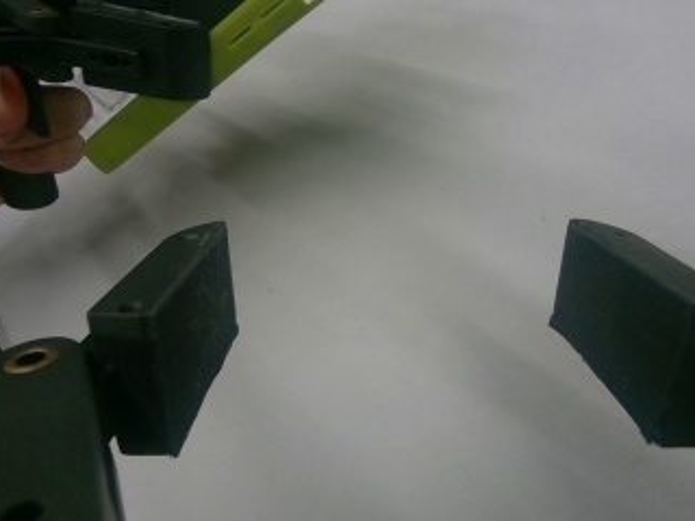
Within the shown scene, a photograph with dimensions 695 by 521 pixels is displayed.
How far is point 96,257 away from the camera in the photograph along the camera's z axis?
0.872ft

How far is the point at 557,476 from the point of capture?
0.121 meters

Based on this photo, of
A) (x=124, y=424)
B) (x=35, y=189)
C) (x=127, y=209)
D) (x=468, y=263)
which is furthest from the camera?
(x=127, y=209)

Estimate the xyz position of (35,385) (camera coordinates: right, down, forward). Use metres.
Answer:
(-0.041, 0.017, 0.063)

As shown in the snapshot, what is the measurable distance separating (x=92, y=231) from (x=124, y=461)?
0.495 ft

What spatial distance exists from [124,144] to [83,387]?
0.138 m

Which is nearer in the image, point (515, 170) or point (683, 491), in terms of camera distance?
point (683, 491)

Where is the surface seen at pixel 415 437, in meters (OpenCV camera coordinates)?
(0.021, 0.054, 0.142)

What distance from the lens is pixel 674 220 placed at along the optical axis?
0.462 ft

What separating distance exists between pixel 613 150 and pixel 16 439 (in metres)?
0.179

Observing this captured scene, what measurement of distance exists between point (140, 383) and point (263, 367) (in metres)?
0.110

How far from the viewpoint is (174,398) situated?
0.248 feet

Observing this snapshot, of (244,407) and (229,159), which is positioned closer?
(244,407)

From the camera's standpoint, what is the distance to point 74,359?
0.068 m

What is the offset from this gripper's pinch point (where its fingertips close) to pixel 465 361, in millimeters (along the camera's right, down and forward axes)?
(25, 23, 35)

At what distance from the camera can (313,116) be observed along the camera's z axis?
9.76 inches

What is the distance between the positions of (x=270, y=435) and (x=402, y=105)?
0.509ft

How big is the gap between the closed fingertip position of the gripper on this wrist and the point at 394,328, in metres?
0.054

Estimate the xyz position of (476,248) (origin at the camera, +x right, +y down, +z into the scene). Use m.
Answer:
(0.046, -0.004, 0.166)

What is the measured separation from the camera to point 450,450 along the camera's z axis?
0.136 m

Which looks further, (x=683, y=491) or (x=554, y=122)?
(x=554, y=122)

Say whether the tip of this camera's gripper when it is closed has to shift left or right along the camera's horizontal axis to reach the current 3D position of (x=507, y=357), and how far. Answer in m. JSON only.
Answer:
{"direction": "right", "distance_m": 0.037}

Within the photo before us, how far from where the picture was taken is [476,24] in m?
0.228

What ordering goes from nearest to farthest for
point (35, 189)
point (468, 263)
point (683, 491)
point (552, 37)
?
point (683, 491), point (468, 263), point (552, 37), point (35, 189)

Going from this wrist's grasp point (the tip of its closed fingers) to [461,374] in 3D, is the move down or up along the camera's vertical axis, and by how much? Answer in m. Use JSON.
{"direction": "down", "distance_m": 0.027}

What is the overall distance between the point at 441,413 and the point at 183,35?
5.46 inches

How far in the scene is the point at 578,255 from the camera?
94 mm
